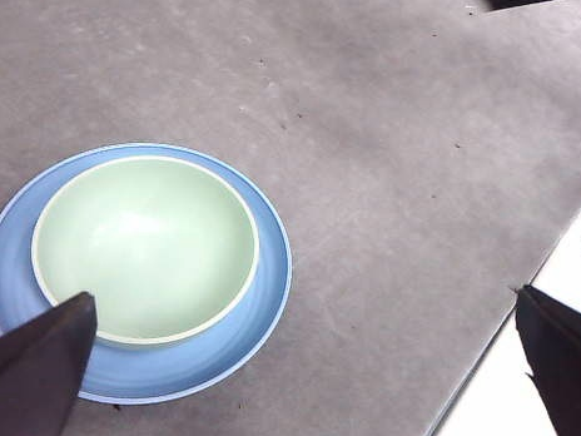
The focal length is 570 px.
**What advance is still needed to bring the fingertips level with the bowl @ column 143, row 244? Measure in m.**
0.267 meters

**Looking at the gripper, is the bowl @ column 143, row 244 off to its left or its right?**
left

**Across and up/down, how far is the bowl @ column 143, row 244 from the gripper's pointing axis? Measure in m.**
left by 0.122 meters, down by 0.128 meters

